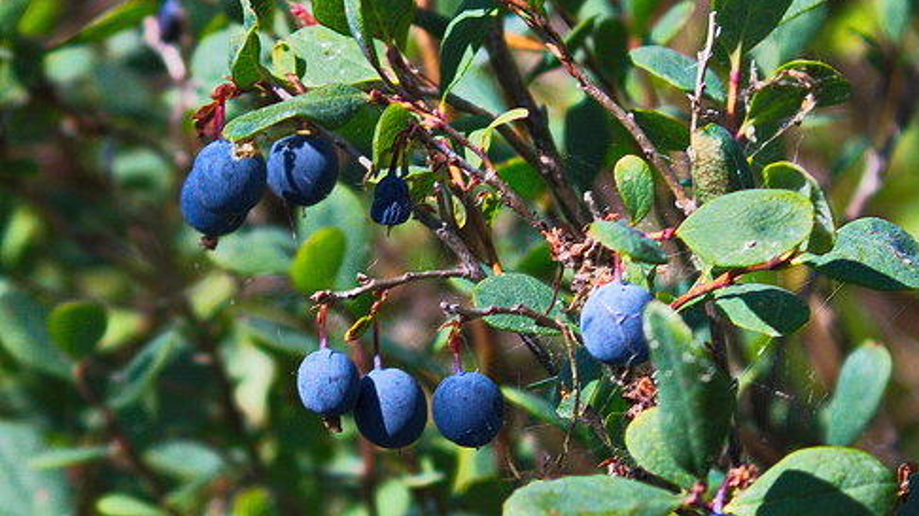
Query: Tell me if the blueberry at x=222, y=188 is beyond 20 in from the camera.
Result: no
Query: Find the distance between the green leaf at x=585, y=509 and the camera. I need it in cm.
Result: 25.6 cm
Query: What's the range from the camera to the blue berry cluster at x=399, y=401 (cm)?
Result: 28.4 cm
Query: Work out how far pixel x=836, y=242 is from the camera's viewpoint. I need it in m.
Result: 0.276 m
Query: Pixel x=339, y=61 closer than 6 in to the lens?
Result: no
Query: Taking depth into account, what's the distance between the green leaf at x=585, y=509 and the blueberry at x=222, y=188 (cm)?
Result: 5.9 cm
